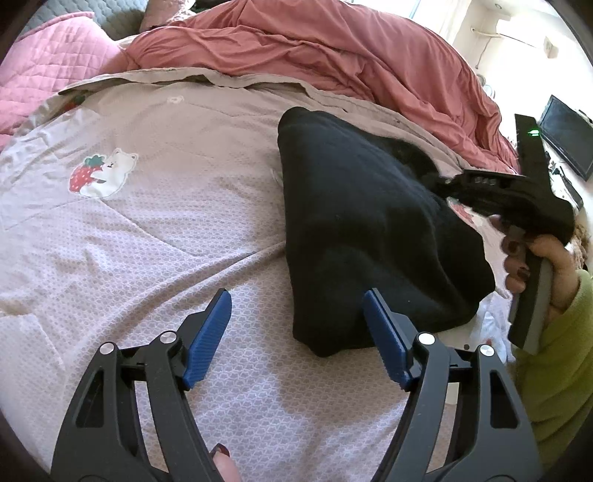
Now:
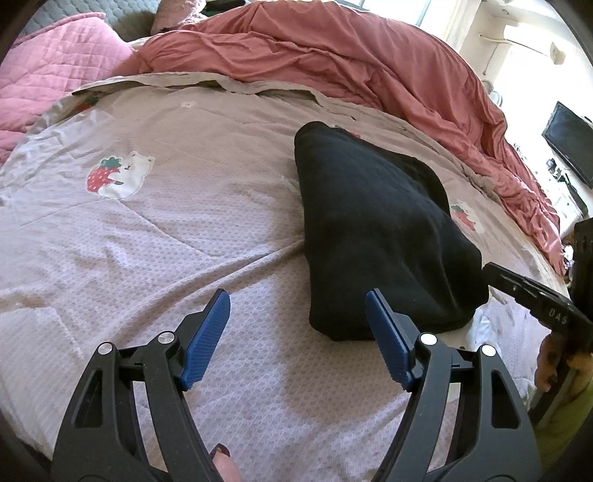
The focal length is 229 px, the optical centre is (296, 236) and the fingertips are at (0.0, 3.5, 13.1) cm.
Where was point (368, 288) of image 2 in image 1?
[367, 287]
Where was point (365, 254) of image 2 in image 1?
[354, 251]
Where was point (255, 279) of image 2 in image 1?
[242, 280]
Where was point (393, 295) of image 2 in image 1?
[389, 295]
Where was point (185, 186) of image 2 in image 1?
[170, 182]
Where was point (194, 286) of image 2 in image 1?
[175, 289]
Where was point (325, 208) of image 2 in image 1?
[313, 204]
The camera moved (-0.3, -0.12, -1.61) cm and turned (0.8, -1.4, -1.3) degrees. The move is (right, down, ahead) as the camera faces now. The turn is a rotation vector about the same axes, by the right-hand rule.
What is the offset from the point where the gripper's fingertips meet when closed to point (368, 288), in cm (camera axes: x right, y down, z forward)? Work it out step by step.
Match in image 1: (367, 287)
Lens distortion: small
Corrected for the turn = (367, 287) rotated by (-0.8, 1.4, 1.3) degrees = (372, 292)
Disparity in x = 372 - 368 = 4 px, too small to triangulate
Depth ≈ 13.8 cm
Right of the camera ≈ 4.6 cm
Down from the camera ≈ 3.3 cm
From the fingertips = (right, down, depth) - fingertips = (4.6, 3.3, 13.8) - (0.0, 3.5, 13.1) = (4.6, -0.2, 0.7) cm
Would closing now pinch that exact spot? maybe
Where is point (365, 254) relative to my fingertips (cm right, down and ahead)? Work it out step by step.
Match in image 1: (354, 251)
Lens distortion: small
Corrected for the turn = (354, 251) rotated by (-0.8, 1.4, 1.3) degrees = (360, 256)
Disparity in x = 360 - 365 = -5 px, too small to triangulate
Depth ≈ 15.0 cm
Right of the camera ≈ 4.7 cm
Down from the camera ≈ 1.2 cm
From the fingertips = (right, down, depth) - fingertips = (4.7, 1.2, 15.0) - (0.0, 3.5, 13.1) = (4.7, -2.3, 1.9) cm
Would closing now pinch that exact spot? no
